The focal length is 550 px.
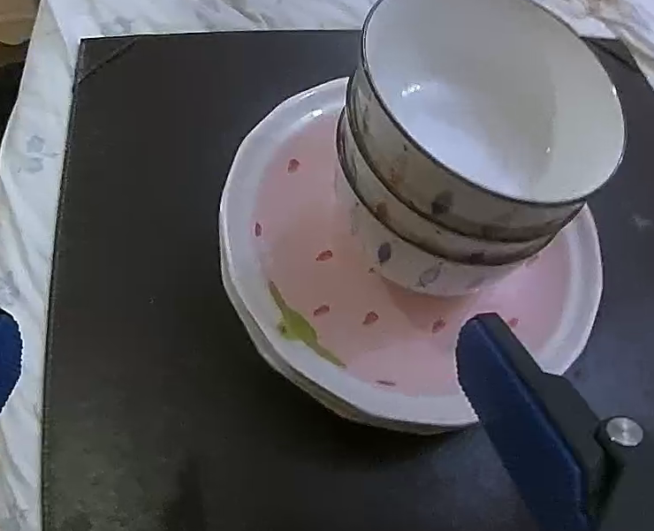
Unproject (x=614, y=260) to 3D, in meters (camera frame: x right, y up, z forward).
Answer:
(0.186, -0.004, 0.318)

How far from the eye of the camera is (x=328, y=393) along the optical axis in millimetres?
208

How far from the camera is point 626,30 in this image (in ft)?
1.44

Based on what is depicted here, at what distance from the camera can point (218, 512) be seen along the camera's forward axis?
0.729 feet

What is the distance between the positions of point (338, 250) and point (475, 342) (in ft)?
0.55

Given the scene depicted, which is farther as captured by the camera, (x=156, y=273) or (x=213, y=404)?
(x=156, y=273)

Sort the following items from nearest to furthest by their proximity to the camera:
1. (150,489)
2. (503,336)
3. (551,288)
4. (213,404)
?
(503,336)
(150,489)
(213,404)
(551,288)

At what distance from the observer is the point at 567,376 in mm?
278

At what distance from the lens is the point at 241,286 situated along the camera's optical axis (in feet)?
0.73

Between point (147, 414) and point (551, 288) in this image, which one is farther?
point (551, 288)

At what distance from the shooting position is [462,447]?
25.2cm

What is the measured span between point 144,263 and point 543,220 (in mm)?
193

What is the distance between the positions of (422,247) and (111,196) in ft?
0.59

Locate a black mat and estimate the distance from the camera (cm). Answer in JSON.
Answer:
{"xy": [234, 481], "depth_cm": 23.0}

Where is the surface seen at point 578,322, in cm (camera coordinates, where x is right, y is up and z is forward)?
(12.3, -3.2, 24.5)

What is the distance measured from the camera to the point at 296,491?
0.23 meters

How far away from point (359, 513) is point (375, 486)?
1.5 cm

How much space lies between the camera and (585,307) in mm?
249
